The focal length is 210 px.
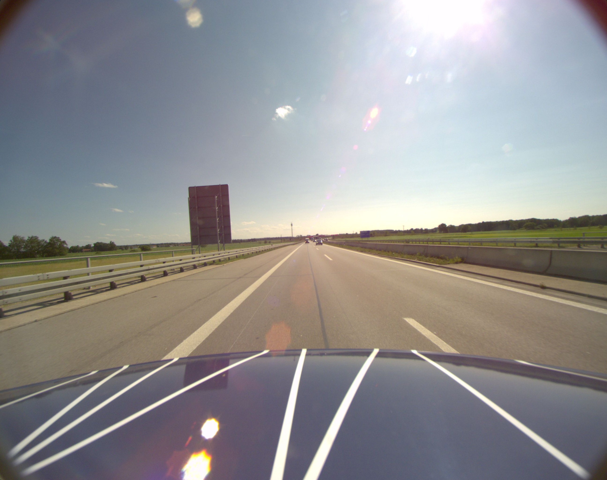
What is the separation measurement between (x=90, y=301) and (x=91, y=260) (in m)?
2.00

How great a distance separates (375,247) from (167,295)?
21851 millimetres

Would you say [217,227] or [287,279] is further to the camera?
[217,227]

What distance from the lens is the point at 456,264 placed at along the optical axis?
10.4m

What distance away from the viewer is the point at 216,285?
8.35m

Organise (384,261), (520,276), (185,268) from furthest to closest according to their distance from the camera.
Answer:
(384,261)
(185,268)
(520,276)

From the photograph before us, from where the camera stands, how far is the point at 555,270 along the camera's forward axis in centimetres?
674

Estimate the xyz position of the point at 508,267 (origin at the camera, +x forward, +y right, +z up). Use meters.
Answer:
(8.23, 7.87, -0.98)

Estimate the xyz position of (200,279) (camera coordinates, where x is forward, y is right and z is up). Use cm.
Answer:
(977, -479, -170)

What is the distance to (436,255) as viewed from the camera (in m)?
13.0

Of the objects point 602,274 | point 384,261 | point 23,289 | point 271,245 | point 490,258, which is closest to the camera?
point 23,289

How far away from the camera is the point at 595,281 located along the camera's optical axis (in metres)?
5.74

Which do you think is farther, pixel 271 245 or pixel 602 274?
pixel 271 245

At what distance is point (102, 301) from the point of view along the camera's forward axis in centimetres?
628

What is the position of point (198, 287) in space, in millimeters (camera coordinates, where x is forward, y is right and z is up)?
(8061, -4012, -1707)

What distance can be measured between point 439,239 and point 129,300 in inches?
1511

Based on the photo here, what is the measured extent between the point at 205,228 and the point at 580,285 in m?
22.7

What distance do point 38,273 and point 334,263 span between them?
6438 cm

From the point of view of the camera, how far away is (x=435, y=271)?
31.9 feet

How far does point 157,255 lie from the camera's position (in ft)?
35.0

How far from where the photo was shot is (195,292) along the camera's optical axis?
23.7 ft

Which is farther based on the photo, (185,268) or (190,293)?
(185,268)

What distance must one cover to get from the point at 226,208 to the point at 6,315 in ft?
52.8
